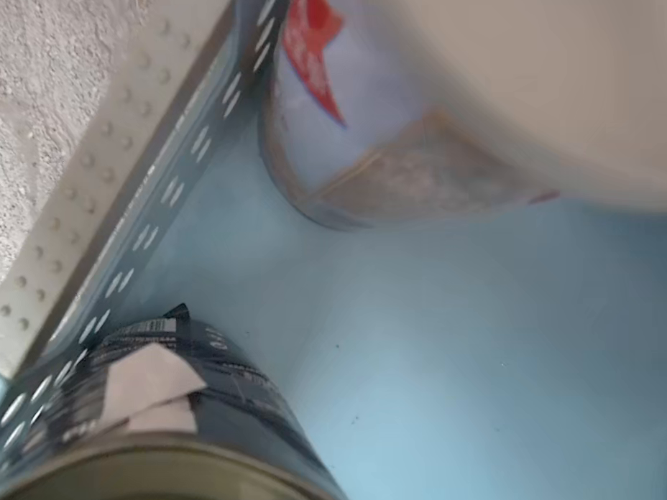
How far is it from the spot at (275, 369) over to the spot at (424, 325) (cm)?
approx 5.1 centimetres
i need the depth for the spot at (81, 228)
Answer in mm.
I'd estimate 76 millimetres.
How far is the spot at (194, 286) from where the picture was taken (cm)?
16.3 centimetres from the camera.
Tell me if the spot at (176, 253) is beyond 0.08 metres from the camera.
Yes
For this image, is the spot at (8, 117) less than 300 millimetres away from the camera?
Yes
